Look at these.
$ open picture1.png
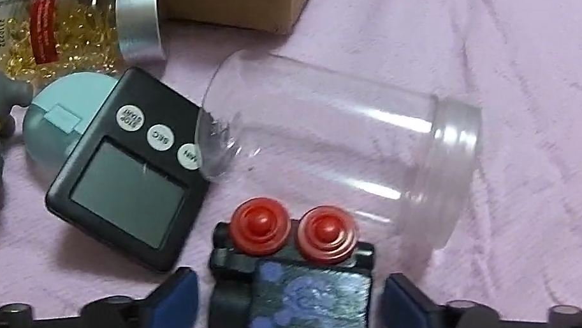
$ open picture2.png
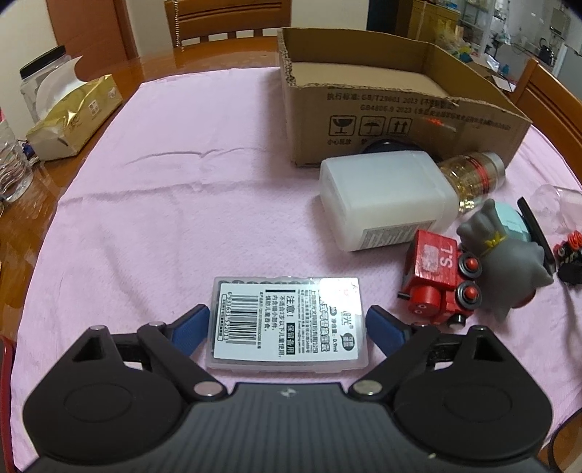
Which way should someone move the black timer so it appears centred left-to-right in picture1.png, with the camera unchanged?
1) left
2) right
2)
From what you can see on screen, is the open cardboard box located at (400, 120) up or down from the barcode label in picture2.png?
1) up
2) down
1)
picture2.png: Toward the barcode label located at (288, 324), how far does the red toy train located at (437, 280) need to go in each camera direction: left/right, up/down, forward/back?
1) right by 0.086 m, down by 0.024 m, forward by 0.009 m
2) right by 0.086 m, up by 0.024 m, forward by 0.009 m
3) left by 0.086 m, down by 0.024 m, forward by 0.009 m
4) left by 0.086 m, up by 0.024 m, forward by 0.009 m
3)
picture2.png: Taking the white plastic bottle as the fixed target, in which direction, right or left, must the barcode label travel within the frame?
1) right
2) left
1)
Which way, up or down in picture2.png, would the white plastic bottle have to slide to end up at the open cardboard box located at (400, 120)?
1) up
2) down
1)
